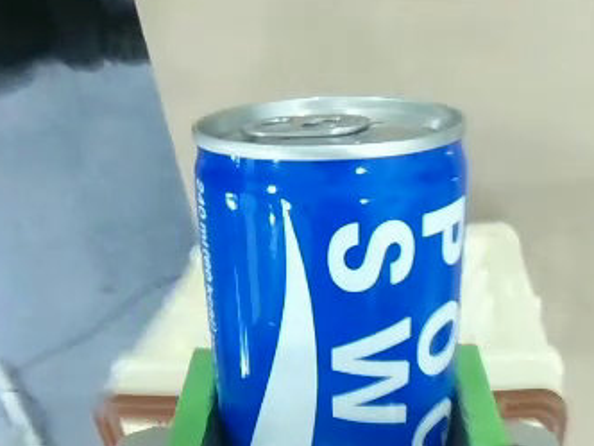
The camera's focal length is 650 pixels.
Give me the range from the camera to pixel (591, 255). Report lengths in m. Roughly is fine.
about 0.47 m

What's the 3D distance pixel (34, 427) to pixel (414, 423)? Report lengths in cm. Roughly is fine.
about 210 cm

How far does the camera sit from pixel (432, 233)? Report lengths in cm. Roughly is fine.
about 11 cm

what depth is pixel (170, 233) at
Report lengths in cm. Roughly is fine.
about 154 cm

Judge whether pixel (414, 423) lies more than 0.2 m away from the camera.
no

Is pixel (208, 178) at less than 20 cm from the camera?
yes

